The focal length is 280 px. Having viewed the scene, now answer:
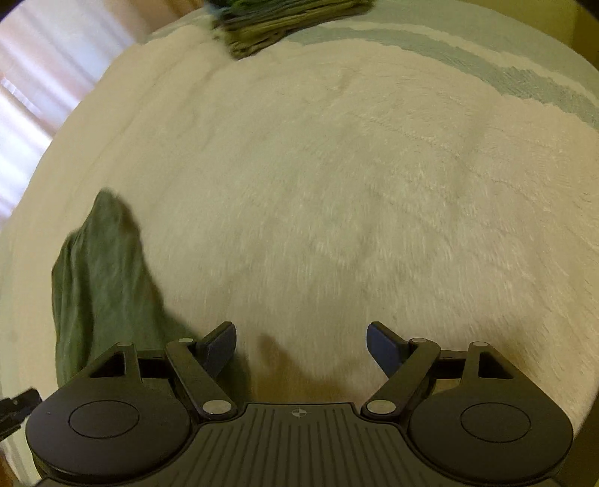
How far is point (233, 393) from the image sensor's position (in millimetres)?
186

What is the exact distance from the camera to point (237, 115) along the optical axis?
0.288 m

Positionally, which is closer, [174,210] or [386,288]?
[386,288]

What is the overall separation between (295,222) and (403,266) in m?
0.086

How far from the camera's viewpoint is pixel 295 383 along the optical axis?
0.173 metres

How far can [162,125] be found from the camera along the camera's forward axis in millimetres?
354

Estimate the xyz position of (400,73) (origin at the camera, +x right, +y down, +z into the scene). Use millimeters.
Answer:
(112, -195, 226)

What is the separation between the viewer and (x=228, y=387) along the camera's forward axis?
0.188 m

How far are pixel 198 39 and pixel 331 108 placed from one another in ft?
1.479

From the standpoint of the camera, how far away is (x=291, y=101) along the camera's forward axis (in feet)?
0.861

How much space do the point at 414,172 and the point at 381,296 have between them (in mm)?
100

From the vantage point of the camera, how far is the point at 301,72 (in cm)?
27.9

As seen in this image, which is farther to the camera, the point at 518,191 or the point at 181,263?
the point at 181,263

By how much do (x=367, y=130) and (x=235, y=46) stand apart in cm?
30.3

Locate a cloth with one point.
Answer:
(100, 284)

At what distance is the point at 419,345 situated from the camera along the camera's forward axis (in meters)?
0.089

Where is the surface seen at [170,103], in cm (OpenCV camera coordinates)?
(-20.5, -25.7, 37.3)

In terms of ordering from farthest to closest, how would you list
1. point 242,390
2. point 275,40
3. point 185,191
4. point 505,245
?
point 275,40, point 185,191, point 242,390, point 505,245
